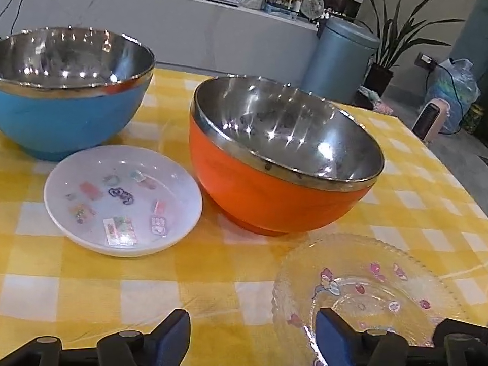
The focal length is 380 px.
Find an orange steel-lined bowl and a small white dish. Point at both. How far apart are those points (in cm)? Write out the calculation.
Orange steel-lined bowl: at (300, 157), depth ~ 25.2 cm
Small white dish: at (119, 200), depth ~ 21.7 cm
Difference in the image plane ~ 11.6 cm
Depth difference = 25.2 - 21.7 = 3.5 cm
Total distance = sqrt(difference in the image plane**2 + depth difference**2) = sqrt(11.6**2 + 3.5**2) = 12.1 cm
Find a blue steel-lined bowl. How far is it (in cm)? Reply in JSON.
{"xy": [60, 90], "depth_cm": 17.2}
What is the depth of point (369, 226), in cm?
28.7
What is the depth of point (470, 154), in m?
1.898
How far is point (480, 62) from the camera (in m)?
1.970
